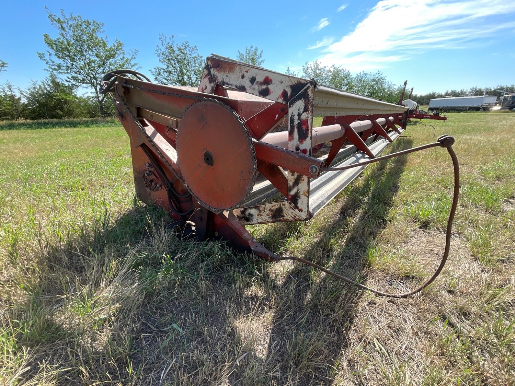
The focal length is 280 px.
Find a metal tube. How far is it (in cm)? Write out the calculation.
Position in the image: (323, 132)
Edges: (263, 141), (393, 121)
Apparent size = sqrt((393 - 263)^2 + (141 - 121)^2) = 132 px
Physical size ≈ 177.0 cm
Depth = focal length * physical size / apparent size = 280 * 177.0 / 132 = 375.5 cm
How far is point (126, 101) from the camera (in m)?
3.436
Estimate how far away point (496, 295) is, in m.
2.766
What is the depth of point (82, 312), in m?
2.423
